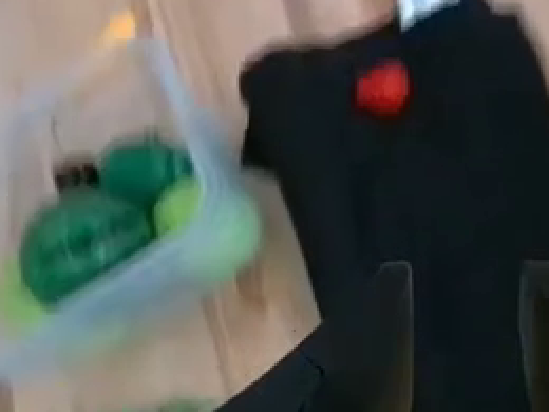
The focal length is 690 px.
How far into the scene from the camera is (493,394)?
29.2cm

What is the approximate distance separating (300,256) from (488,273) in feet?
0.342

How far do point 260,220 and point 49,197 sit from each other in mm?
152

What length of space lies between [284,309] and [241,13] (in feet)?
0.635

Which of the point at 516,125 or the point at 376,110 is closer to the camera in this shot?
the point at 516,125

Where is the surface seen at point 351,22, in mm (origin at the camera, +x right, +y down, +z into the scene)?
(47, -110, 403)

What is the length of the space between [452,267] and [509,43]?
126mm

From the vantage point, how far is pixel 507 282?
304mm

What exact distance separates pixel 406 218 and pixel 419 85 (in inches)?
3.01

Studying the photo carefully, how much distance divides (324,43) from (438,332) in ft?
0.556

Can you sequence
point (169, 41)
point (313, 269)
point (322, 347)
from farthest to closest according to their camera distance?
point (169, 41), point (313, 269), point (322, 347)

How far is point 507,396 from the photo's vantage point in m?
0.289

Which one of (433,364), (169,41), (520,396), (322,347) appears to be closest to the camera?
(322,347)

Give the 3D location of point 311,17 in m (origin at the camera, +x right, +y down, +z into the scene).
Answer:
(0.024, -0.115, 0.417)

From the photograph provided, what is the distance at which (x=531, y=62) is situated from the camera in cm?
33.7

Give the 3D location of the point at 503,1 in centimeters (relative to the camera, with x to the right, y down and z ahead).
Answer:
(12.8, -11.5, 36.2)

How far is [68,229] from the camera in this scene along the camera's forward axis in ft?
1.119

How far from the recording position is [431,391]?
31.2 centimetres

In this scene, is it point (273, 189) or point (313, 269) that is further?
point (273, 189)

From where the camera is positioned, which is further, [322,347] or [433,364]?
[433,364]

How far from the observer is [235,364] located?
0.367 metres

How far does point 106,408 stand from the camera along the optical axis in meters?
0.393

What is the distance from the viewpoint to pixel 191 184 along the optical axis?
0.357 metres
